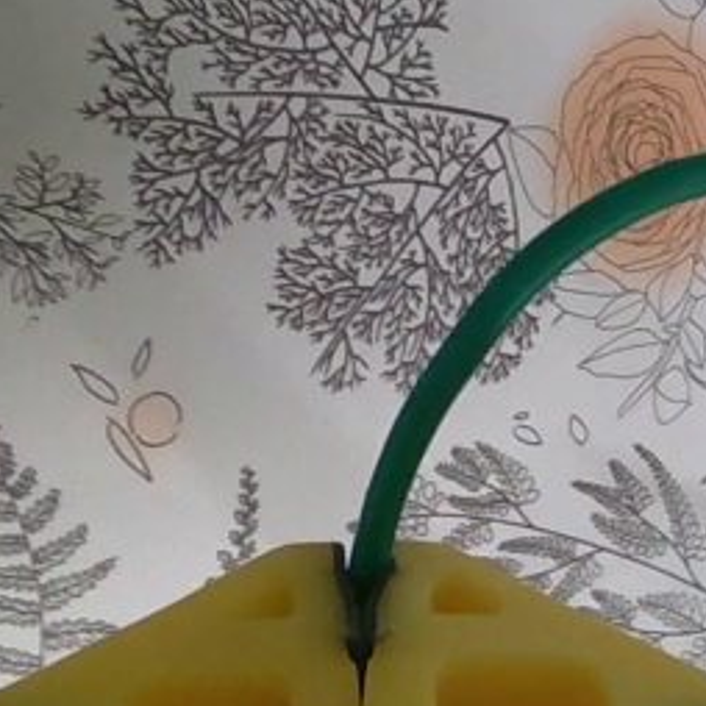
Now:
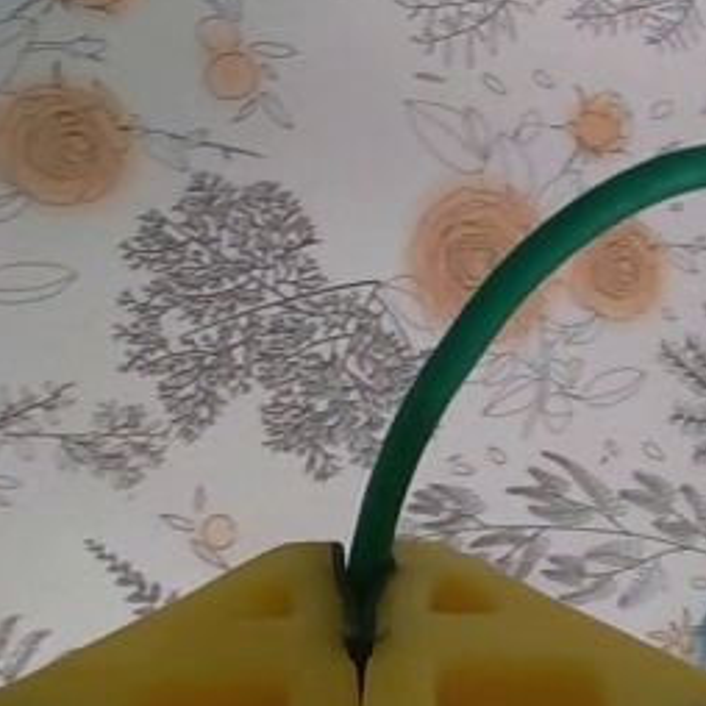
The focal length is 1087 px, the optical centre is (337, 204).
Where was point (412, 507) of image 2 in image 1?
[445, 471]
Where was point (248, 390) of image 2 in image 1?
[270, 216]
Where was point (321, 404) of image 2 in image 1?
[368, 274]
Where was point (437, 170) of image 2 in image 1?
out of view
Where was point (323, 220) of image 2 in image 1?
[462, 0]
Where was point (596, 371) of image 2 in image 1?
out of view
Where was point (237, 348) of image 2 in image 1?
[275, 145]
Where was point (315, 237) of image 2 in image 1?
[442, 20]
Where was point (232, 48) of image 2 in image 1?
out of view
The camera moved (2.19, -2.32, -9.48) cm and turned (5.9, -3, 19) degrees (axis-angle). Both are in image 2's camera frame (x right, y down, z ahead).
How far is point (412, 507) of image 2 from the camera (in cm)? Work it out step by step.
Match in image 1: (445, 471)
Lens distortion: small
Corrected for the turn = (445, 471) rotated by (-5.9, 3, -19) degrees = (609, 532)
Shift in x = 609 - 412 = 197 px
Pixels from centre = 609 - 337 = 272 px
Depth = (focal length · move right - pixels from centre · move ahead) / shift = (1087 · 2.19 - 272 · (-9.48)) / 197 = (2380.53 - (-2578.56)) / 197 = 4959.09 / 197 = 25.2 cm
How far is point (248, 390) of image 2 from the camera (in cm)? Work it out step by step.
Match in image 1: (270, 216)
Lens distortion: small
Corrected for the turn = (270, 216) rotated by (-5.9, 3, -19) degrees = (352, 338)
Shift in x = 352 - 248 = 104 px
Pixels from centre = 352 - 337 = 15 px
Depth = (focal length · move right - pixels from centre · move ahead) / shift = (1087 · 2.19 - 15 · (-9.48)) / 104 = (2380.53 - (-142.2)) / 104 = 2522.73 / 104 = 24.3 cm
